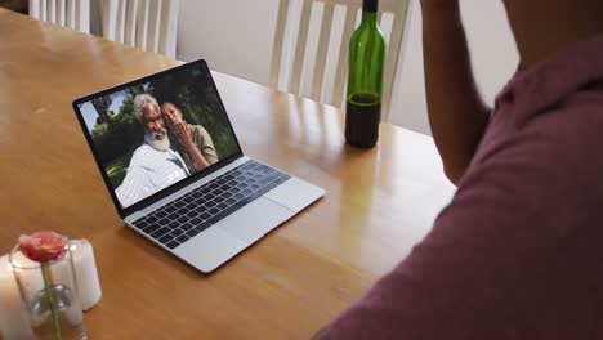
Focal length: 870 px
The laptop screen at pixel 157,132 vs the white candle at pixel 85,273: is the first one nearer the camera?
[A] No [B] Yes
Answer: A
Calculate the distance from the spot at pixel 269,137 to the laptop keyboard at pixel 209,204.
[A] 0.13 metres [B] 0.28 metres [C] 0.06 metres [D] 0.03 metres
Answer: B
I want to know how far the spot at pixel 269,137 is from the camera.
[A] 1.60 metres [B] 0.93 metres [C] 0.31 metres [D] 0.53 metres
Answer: A
